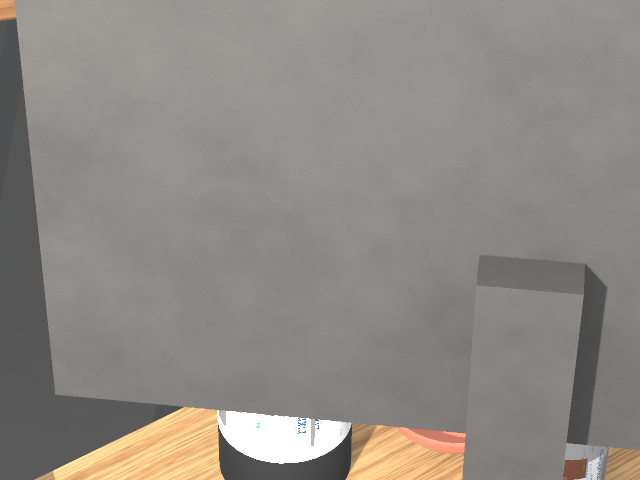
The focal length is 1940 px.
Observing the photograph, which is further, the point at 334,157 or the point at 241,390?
the point at 241,390

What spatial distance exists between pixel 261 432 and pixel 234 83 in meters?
0.32

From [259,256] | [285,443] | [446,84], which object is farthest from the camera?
[285,443]

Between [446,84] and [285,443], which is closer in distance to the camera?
[446,84]

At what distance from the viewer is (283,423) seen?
121.3 cm

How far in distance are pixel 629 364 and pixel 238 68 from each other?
0.27 m

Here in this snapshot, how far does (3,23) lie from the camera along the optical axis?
2875 millimetres

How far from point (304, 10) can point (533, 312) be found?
200mm

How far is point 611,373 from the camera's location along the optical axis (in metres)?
1.06

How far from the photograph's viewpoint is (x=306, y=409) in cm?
110.2

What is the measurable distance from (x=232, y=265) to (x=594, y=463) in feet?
1.04

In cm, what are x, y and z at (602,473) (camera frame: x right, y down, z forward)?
(18.2, 15.0, 124.6)

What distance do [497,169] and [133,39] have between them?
0.638ft

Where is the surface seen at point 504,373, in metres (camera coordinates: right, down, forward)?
(0.098, 0.071, 1.031)

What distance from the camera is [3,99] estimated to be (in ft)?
8.91

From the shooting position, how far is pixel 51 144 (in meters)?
1.01

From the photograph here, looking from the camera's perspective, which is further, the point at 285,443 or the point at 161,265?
the point at 285,443

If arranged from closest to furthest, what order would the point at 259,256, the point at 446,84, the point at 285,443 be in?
the point at 446,84, the point at 259,256, the point at 285,443

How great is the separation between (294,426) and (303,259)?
0.21m

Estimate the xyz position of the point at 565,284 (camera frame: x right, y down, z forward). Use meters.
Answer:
(0.126, 0.023, 0.998)

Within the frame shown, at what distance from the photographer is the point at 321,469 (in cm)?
124.7

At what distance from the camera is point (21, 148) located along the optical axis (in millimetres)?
2622

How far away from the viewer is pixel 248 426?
48.13 inches
